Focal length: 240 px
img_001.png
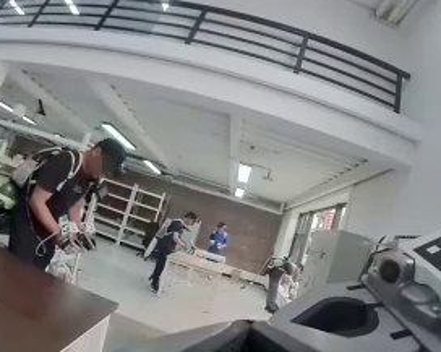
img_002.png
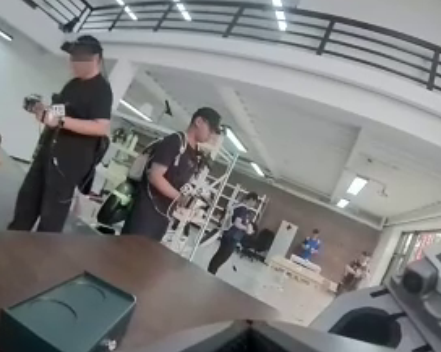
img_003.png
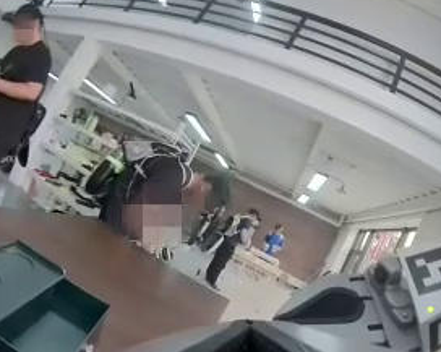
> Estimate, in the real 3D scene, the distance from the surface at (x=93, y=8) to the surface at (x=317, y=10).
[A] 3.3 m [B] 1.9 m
[A]
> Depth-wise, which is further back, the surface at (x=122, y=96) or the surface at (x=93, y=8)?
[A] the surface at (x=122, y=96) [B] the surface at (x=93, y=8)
[A]
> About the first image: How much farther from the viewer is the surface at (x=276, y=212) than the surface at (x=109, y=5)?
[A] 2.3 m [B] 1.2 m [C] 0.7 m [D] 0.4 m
[A]
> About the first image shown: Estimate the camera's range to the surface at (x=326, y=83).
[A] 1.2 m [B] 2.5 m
[B]
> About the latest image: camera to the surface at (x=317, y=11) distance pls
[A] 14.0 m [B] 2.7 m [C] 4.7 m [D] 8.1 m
[B]
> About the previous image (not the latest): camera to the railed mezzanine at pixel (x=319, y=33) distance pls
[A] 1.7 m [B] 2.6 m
[B]
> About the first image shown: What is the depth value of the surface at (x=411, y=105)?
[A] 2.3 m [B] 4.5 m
[A]
